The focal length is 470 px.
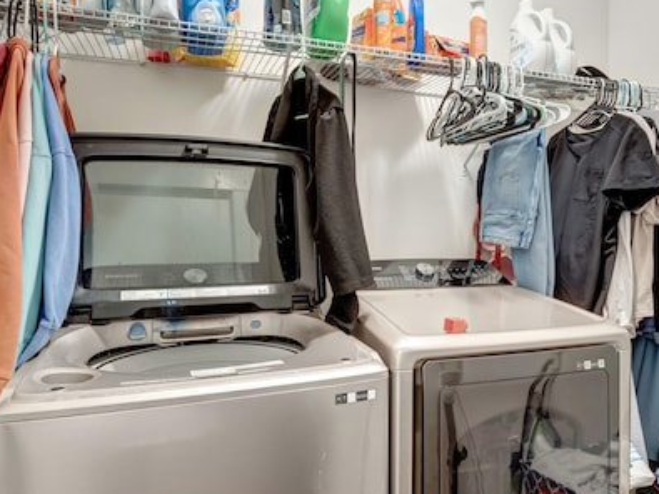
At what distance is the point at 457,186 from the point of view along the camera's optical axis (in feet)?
6.31

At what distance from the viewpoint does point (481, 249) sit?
6.28 feet

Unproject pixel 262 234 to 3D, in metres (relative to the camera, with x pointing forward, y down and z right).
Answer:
(1.29, -0.04, -0.18)

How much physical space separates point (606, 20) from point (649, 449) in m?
1.90

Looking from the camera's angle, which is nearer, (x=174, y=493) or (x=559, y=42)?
(x=174, y=493)

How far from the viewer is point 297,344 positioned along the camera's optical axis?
4.27ft

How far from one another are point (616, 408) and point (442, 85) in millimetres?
1244

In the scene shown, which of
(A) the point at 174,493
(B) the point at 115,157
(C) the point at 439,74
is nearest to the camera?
(A) the point at 174,493

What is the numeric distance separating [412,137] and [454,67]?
1.28 feet

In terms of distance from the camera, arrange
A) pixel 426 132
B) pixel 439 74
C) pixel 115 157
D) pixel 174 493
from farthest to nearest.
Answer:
pixel 426 132, pixel 439 74, pixel 115 157, pixel 174 493

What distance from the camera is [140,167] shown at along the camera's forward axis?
119 cm

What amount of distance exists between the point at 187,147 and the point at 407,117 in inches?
39.1

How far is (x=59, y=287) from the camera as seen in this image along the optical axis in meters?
0.98

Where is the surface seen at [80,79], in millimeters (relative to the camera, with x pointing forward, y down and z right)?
(1532, -541, -793)

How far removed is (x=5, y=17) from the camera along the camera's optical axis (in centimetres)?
120

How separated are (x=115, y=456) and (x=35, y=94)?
73cm

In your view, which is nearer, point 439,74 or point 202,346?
point 202,346

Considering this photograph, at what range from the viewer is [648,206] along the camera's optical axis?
142cm

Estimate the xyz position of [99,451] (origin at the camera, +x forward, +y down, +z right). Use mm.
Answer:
(837, 348, -390)

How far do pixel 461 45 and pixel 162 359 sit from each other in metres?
1.42

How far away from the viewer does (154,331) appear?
3.96 ft

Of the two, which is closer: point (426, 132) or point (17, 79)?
point (17, 79)

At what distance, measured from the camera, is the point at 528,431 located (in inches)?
47.9
